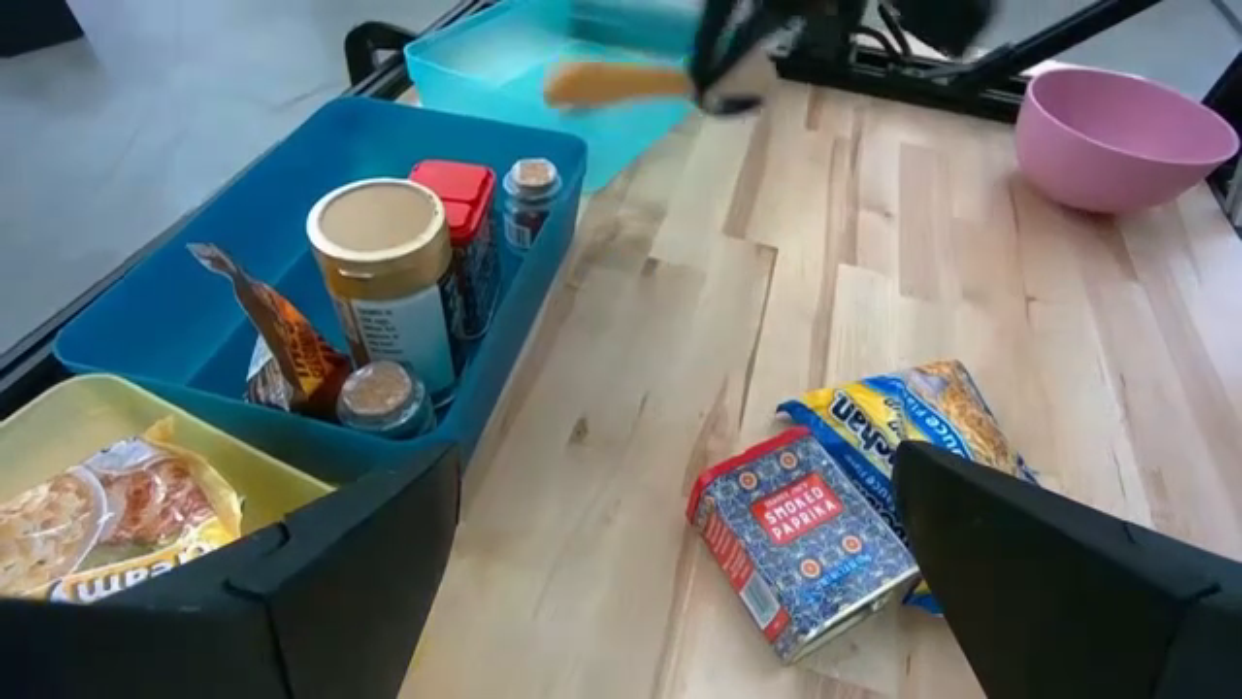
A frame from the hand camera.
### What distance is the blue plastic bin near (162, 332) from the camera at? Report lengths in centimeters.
~32.6 cm

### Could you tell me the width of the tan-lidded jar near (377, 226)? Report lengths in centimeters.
~5.2 cm

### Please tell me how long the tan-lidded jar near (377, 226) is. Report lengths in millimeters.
~86 mm

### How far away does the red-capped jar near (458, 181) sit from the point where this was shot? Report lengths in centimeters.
~34.8 cm

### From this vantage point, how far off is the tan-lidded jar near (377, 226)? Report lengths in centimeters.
~28.0 cm

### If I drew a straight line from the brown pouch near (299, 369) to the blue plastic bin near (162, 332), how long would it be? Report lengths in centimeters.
~11.2 cm

